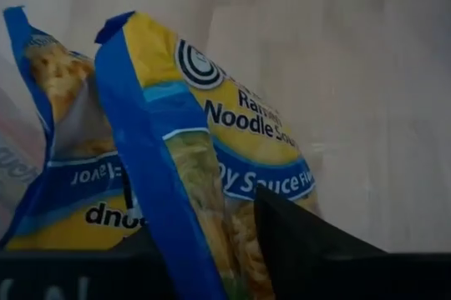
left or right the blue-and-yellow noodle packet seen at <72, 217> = left
